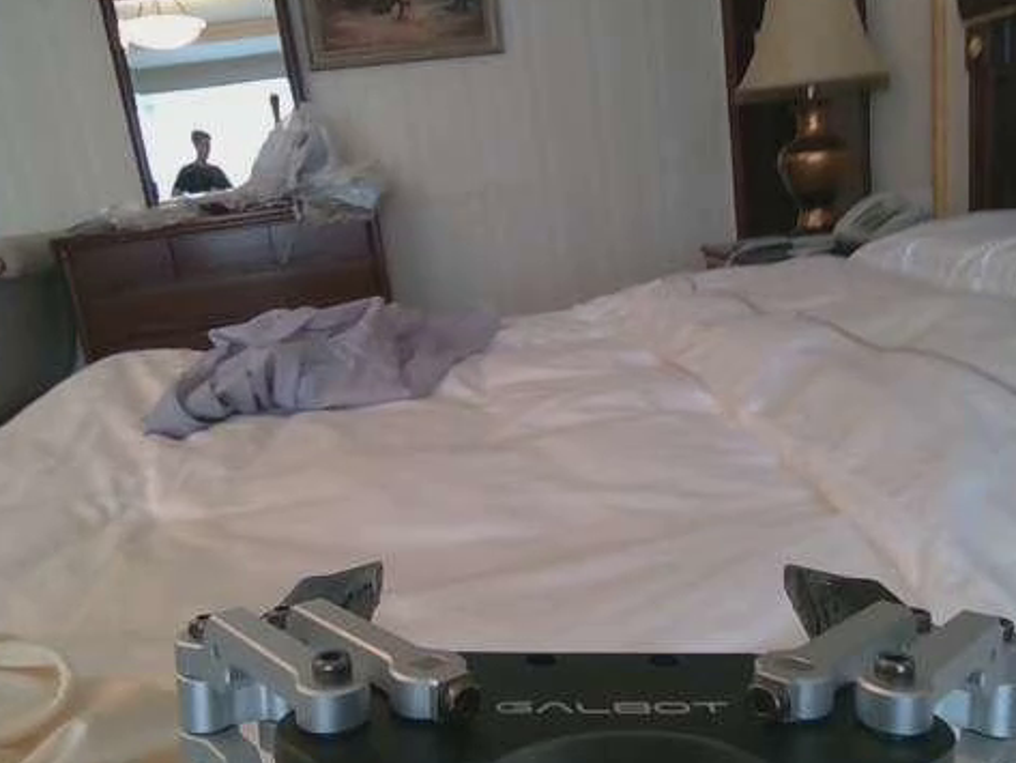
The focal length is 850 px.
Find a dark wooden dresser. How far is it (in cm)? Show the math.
Position in the image: (149, 289)
Endpoints: (73, 299), (382, 259)
Apparent size = √((382 - 73)² + (299 - 259)²) = 312 px
True size ≈ 112.3 cm
Distance from the camera = focal length · true size / apparent size = 850 · 112.3 / 312 = 305.9 cm
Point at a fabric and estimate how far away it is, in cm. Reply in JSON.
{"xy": [359, 353], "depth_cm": 127.4}
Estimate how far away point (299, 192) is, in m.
3.078
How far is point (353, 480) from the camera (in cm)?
86.9
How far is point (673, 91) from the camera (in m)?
3.656
